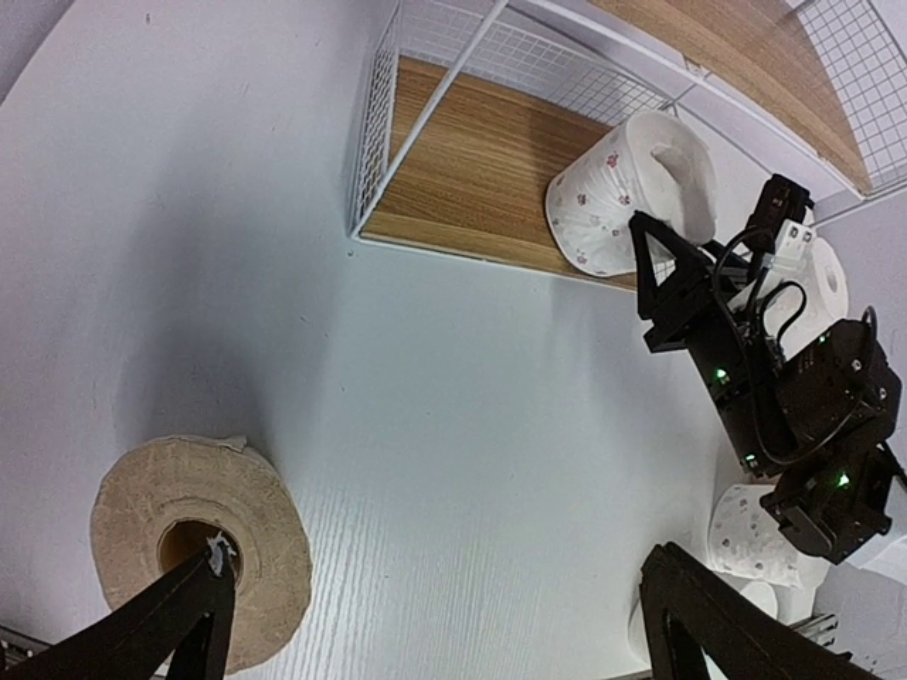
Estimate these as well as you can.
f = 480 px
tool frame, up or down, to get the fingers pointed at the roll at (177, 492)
Down.
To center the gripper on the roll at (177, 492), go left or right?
Left.
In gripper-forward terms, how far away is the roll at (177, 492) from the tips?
About 75 mm.
